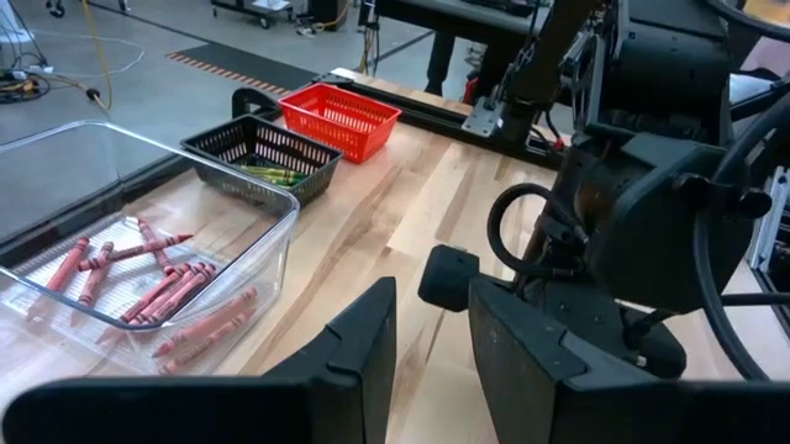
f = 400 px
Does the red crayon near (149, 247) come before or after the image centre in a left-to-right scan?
Before.

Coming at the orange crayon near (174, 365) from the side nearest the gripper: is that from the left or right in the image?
Right.

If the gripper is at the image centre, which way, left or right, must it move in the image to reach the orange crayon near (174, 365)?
Left.

